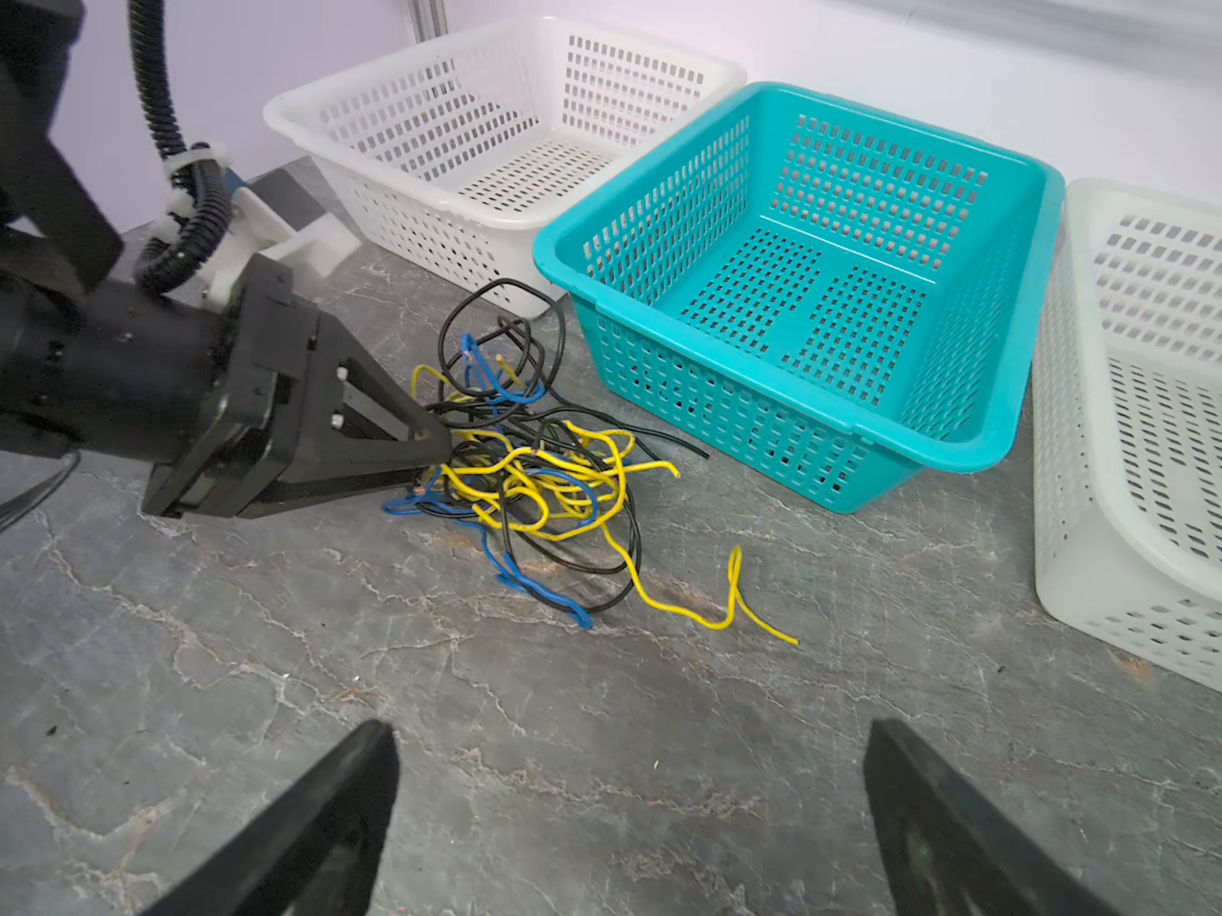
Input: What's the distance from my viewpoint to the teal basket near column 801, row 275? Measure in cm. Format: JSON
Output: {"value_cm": 47.8}
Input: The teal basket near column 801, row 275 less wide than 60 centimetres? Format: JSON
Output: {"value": true}
